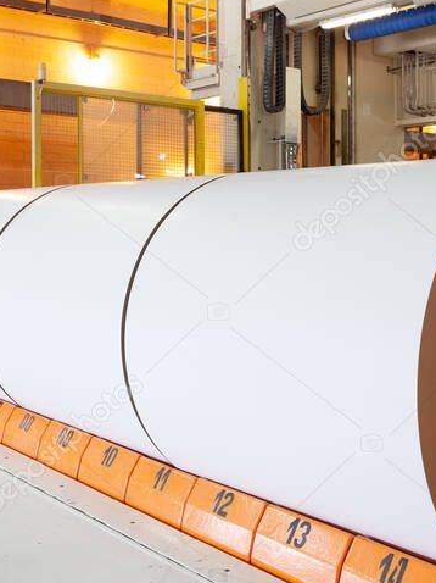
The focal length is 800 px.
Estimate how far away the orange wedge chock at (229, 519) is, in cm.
266.0
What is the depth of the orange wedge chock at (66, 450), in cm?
346.5
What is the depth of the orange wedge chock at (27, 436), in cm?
374.4
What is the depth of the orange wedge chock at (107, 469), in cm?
320.1
